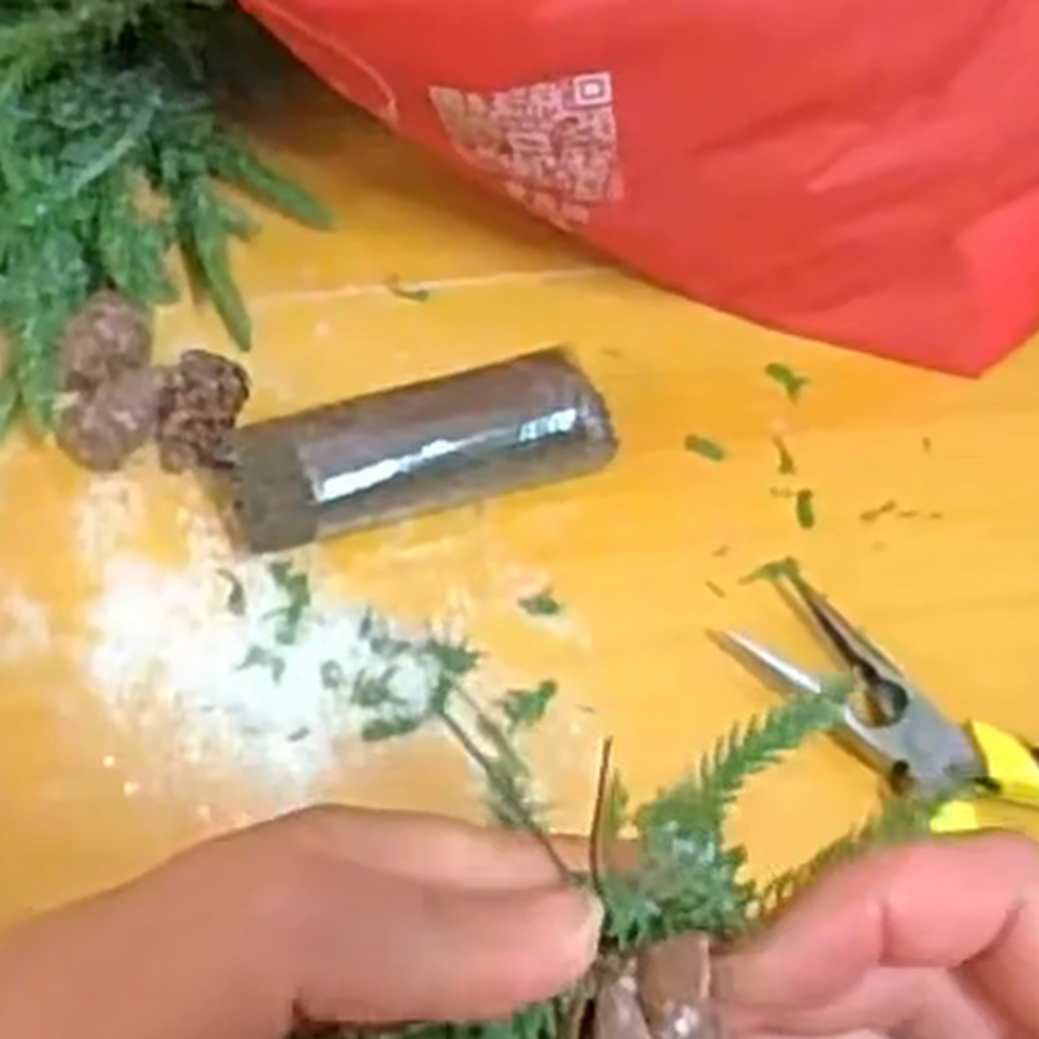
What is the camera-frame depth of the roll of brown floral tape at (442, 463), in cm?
45.3
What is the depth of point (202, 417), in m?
0.454
